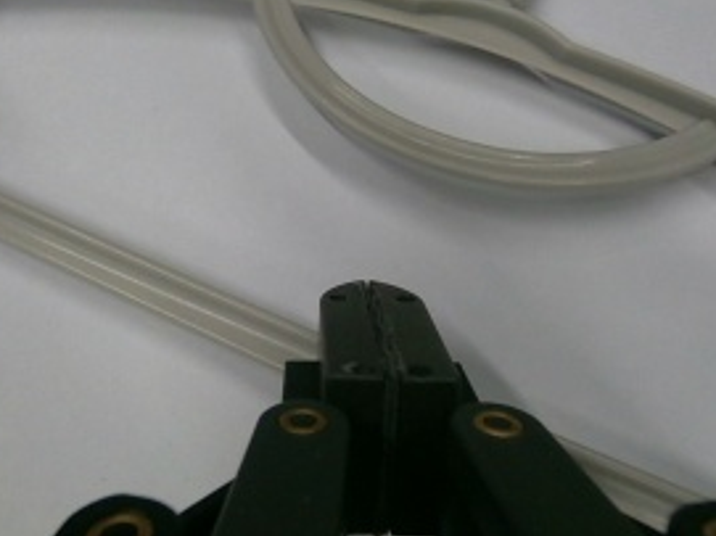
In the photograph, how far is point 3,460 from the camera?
0.379 ft

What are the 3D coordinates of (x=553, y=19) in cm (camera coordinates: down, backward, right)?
(-7.0, -16.9, 5.5)

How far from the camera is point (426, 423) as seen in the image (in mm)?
71

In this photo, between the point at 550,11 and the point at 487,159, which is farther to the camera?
the point at 550,11

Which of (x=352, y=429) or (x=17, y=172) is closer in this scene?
(x=352, y=429)

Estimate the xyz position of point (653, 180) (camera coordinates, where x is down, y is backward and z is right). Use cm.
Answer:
(-2.1, -14.5, 7.1)

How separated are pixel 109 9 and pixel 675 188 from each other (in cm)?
16.4

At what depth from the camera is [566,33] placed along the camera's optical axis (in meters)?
0.167

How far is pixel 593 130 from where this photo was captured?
0.154m

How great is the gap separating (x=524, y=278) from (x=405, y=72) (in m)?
0.066

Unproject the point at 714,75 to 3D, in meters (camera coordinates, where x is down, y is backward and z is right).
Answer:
(-0.051, -0.162, 0.094)

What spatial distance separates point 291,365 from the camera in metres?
0.085

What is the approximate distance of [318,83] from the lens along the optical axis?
14.9 cm

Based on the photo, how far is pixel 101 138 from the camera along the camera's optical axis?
15.0 centimetres

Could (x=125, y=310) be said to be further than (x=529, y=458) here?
Yes

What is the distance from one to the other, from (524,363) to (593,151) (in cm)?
5.6

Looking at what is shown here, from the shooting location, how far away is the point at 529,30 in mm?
159

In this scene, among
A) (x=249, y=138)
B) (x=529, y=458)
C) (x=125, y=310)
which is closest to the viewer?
(x=529, y=458)

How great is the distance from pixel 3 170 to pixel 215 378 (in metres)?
0.083

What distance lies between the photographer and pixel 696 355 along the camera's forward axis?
0.426 feet

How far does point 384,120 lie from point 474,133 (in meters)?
0.025

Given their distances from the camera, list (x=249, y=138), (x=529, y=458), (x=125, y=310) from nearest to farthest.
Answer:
(x=529, y=458)
(x=125, y=310)
(x=249, y=138)

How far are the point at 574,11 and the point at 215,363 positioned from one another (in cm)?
14.0
